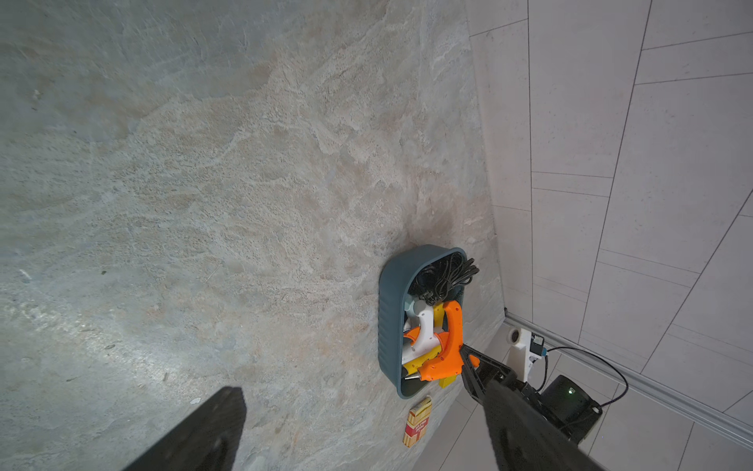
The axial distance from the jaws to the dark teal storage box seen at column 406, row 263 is 269 mm.
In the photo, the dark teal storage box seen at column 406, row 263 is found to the right of the gripper.
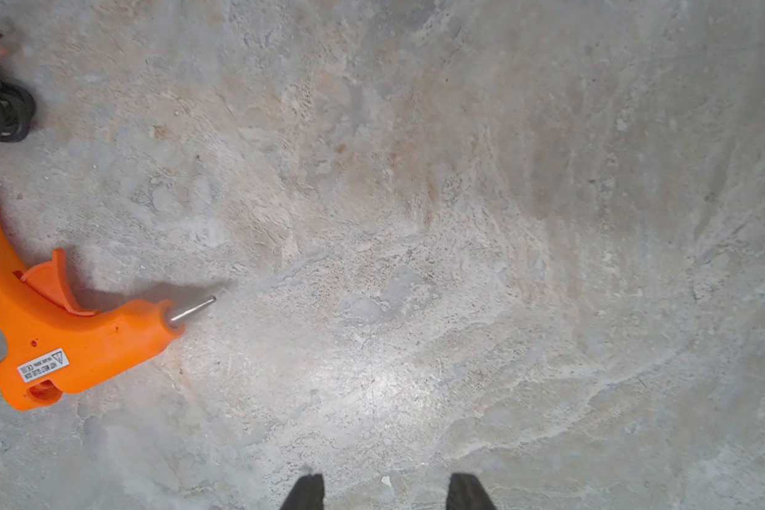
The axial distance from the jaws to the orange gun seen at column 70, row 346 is 107 mm.
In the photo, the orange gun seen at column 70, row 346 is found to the left of the gripper.
